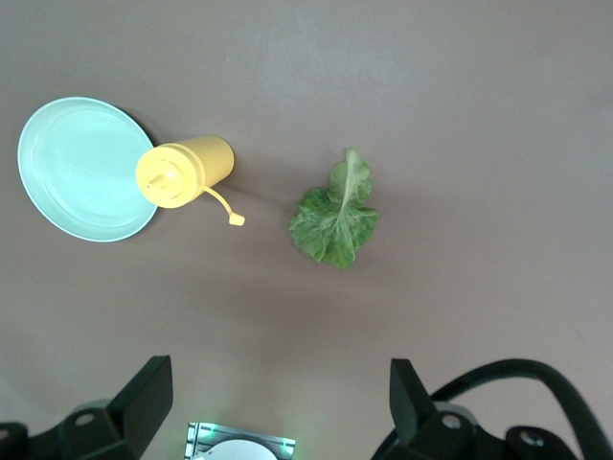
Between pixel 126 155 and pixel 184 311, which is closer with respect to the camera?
pixel 126 155

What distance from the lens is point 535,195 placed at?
0.519 meters

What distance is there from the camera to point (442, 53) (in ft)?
1.531

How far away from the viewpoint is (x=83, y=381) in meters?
0.648

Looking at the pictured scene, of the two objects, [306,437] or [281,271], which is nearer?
[281,271]

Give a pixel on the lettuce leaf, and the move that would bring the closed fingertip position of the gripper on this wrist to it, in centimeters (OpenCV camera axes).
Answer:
(335,216), offset (4.8, -8.2, 35.6)

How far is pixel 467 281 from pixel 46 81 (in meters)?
0.661

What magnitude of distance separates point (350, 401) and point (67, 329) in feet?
1.622

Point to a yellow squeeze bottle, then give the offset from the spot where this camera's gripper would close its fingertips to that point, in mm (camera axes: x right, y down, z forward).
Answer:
(181, 172), offset (-112, -117, 194)

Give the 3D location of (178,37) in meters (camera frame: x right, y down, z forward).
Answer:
(-0.167, -0.249, 0.472)

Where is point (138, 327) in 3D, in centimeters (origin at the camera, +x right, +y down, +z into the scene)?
(-28.2, 15.8, 60.9)

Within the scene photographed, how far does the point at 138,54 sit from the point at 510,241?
0.578m

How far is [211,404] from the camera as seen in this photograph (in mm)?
655

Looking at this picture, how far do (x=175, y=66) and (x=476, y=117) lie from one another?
0.402 meters

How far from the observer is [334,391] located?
63.7 cm

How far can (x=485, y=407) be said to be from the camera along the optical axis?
637mm

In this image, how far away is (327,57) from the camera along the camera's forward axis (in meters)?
0.473

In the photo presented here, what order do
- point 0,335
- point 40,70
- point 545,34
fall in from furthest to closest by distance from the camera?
point 0,335 → point 40,70 → point 545,34

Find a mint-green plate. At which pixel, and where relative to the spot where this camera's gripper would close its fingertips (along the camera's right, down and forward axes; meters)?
(81, 168), offset (-0.313, -0.150, 0.361)

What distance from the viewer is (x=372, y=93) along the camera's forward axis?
1.590 ft
